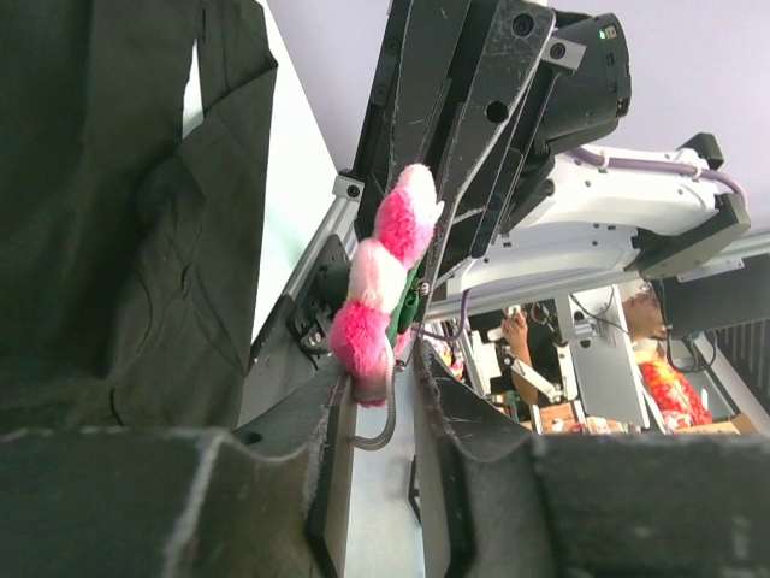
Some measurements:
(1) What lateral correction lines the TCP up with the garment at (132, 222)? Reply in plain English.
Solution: Taken left-right from the claw, the garment at (132, 222) is located 15.6 centimetres left.
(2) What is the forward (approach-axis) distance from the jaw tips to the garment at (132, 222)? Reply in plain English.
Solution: The approach-axis offset between the TCP and the garment at (132, 222) is 13.6 centimetres.
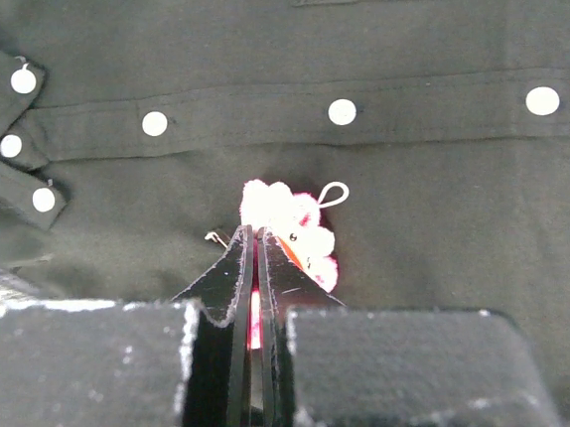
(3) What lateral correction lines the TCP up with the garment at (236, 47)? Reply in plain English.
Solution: Taken left-right from the claw, the garment is located 1.0 centimetres left.
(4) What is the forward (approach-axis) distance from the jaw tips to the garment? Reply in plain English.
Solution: The approach-axis offset between the TCP and the garment is 8.9 centimetres.
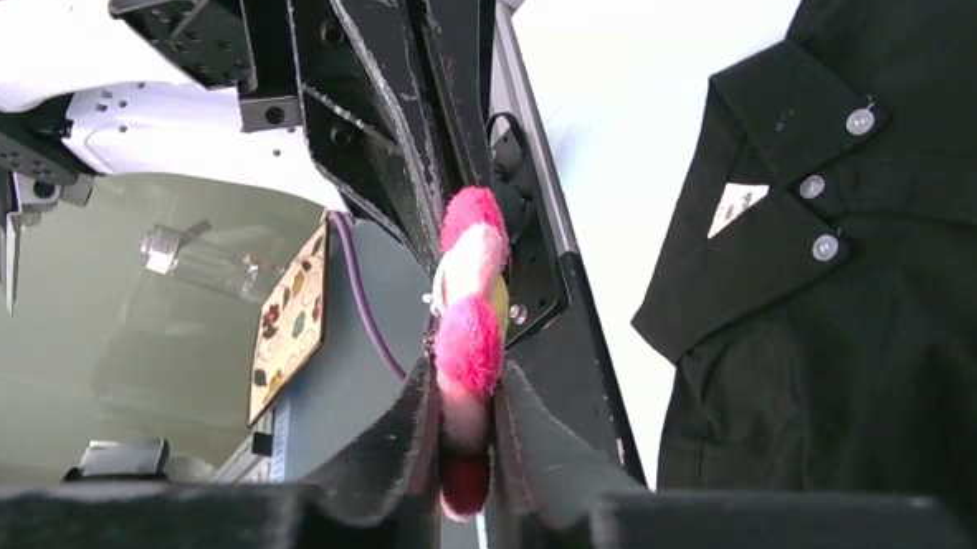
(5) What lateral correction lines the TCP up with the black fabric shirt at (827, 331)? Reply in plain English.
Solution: Taken left-right from the claw, the black fabric shirt is located 15.1 centimetres right.
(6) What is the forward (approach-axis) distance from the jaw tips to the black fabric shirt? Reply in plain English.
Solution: The approach-axis offset between the TCP and the black fabric shirt is 8.0 centimetres.
